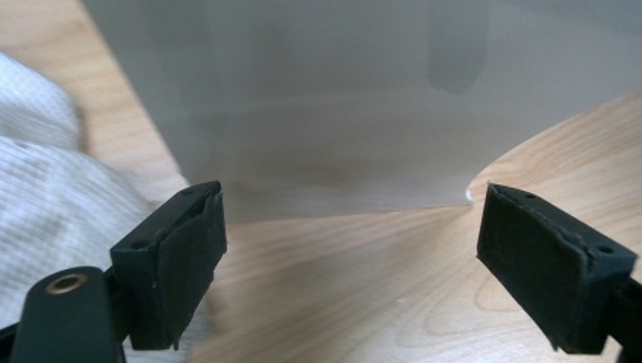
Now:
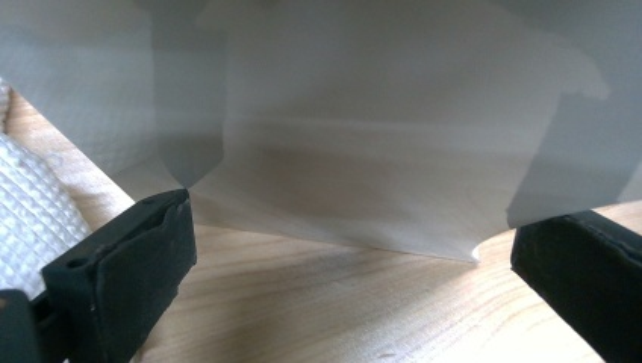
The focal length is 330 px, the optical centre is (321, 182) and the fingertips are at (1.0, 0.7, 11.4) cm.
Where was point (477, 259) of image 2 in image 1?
[471, 200]
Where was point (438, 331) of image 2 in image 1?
[442, 280]
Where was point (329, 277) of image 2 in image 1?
[349, 245]
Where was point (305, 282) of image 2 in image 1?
[330, 251]
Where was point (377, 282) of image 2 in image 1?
[389, 243]
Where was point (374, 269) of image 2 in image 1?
[385, 232]
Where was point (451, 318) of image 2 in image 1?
[452, 269]
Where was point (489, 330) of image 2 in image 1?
[483, 276]
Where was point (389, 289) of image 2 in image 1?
[399, 248]
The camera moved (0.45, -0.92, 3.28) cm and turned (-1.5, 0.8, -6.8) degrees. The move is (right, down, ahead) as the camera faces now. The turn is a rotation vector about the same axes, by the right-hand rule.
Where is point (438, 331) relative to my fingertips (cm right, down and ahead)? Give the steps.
Match in image 1: (442, 280)
Lens distortion: small
Without the rotation = (442, 280) rotated by (1.5, -0.8, 6.8) degrees = (424, 283)
Shift in y = 283 − 331 = -48 px
Pixels from centre = 283 − 182 = 101 px
Depth = (focal length × move down − pixels from centre × move ahead) / shift = (330 × (-0.92) − 101 × 3.28) / (-48) = (-303.6 − 331.28) / (-48) = -634.88 / (-48) = 13.2 cm
Right of the camera = (x − centre x) × depth / focal length = (438 − 321) × 13.2 / 330 = 4.7 cm
Down from the camera = (y − centre y) × depth / focal length = (331 − 182) × 13.2 / 330 = 6.0 cm
Offset = (right, down, depth) − fingertips = (4.7, 6.0, 13.2) − (1.0, 0.7, 11.4) = (3.7, 5.3, 1.8) cm
Between the fingers? no
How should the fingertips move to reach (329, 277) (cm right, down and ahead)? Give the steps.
Match in image 1: (349, 245)
Lens distortion: small
Without the rotation = (349, 245) rotated by (1.5, -0.8, 6.8) degrees = (337, 239)
Shift in y = 239 − 277 = -38 px
Pixels from centre = 239 − 182 = 57 px
Depth = (focal length × move down − pixels from centre × move ahead) / shift = (330 × (-0.92) − 57 × 3.28) / (-38) = (-303.6 − 186.96) / (-38) = -490.56 / (-38) = 12.9 cm
Right of the camera = (x − centre x) × depth / focal length = (329 − 321) × 12.9 / 330 = 0.3 cm
Down from the camera = (y − centre y) × depth / focal length = (277 − 182) × 12.9 / 330 = 3.7 cm
Offset = (right, down, depth) − fingertips = (0.3, 3.7, 12.9) − (1.0, 0.7, 11.4) = (-0.7, 3.0, 1.5) cm
Between the fingers? no
